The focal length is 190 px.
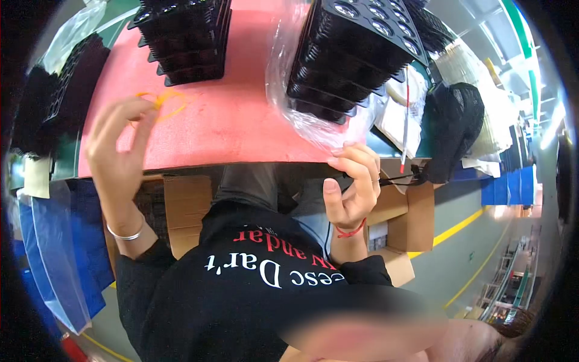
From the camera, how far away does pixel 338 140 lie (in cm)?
24.0

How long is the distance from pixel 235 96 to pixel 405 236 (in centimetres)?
106.7

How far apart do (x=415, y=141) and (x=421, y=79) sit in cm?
21.1

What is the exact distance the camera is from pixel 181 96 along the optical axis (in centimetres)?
22.2

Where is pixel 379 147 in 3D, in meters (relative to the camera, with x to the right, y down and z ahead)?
(0.163, -0.052, 0.300)

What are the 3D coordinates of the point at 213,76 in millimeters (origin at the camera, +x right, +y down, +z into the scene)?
(-111, -149, 229)

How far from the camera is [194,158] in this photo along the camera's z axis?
22.3cm

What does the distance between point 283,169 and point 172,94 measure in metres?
0.370

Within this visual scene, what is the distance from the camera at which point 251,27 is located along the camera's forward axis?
0.240 metres

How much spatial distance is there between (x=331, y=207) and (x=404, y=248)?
99.0 centimetres

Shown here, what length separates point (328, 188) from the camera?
0.197 meters

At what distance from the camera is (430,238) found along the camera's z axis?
2.509ft

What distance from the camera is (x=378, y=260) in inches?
13.82

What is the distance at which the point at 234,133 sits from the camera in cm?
23.7

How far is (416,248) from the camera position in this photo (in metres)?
0.813

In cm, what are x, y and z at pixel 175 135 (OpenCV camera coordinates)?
(-15.5, -5.7, 21.8)
